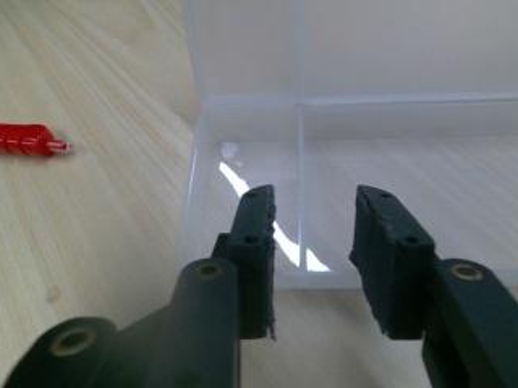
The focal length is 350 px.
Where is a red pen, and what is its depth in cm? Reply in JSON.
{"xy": [26, 139], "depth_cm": 15.9}
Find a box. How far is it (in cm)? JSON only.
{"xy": [447, 102], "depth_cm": 17.0}
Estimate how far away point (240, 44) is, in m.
0.20
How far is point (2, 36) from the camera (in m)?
0.22
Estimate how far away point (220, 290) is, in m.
0.07
